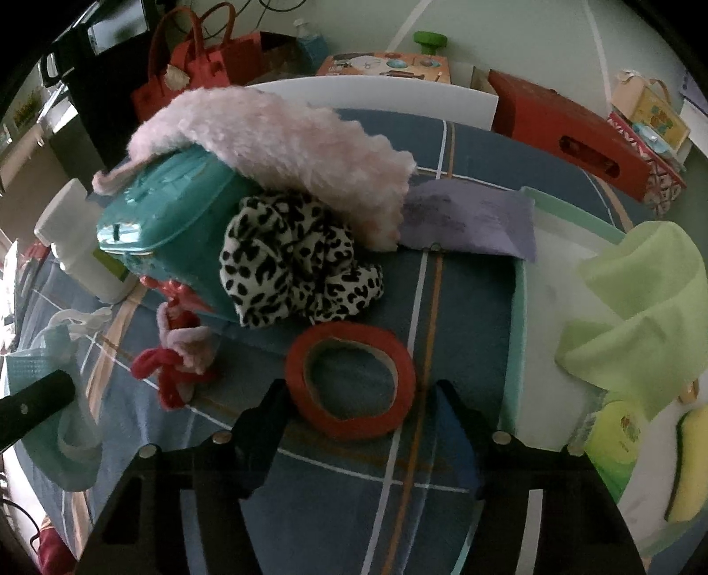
**Question:** quick q: point [217, 398] farther from cam than point [377, 115]? Reply YES or NO.
**Answer:** NO

**Question:** Looking at this photo, what's the depth of the box at [168, 230], in mm? A rough figure will do.
**Answer:** about 72 millimetres

**Question:** is the tray at [517, 319] more distant from the lens than point [358, 155]
Reply YES or NO.
**Answer:** YES

**Question:** How distant is the tray at [517, 319] from the box at [168, 230], in mm? A rough figure will do.
**Answer:** about 151 millimetres

**Question:** Say whether point [271, 419] sits closer to the lens than point [525, 461] does. Reply YES or NO.
**Answer:** NO

**Question:** Is point [307, 107] less than 30 millimetres from the camera? Reply YES or NO.
**Answer:** NO

